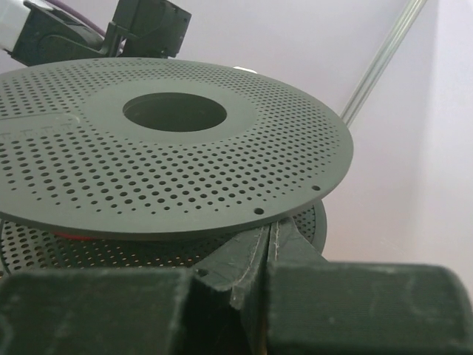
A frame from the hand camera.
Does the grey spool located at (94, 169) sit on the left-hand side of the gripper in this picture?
Yes
